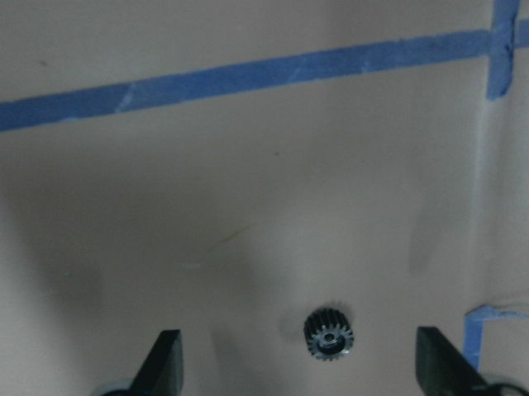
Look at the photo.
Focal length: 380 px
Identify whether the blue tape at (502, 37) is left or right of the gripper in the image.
Right.
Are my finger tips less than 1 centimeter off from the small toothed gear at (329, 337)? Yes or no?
No.
